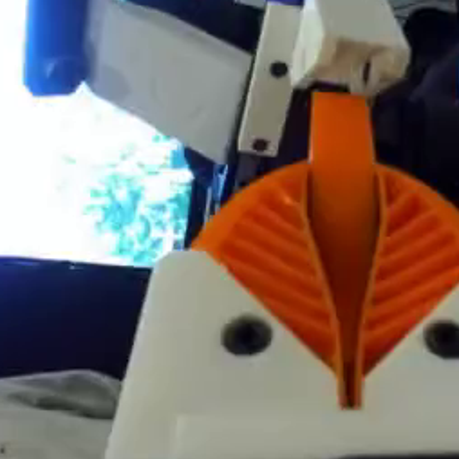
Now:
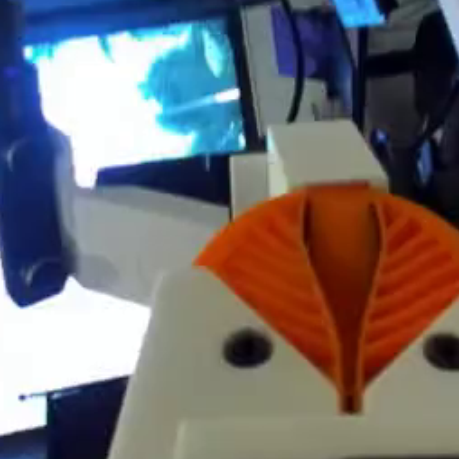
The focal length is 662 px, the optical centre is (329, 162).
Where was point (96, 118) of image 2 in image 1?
hidden
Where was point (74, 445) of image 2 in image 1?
out of view
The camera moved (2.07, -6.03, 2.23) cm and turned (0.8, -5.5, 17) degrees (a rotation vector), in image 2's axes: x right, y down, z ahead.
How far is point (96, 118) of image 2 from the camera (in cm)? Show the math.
In image 1: hidden, so can't triangulate
Depth ≈ 168.2 cm
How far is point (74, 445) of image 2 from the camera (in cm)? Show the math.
In image 1: out of view, so can't triangulate
Depth ≈ 93.6 cm
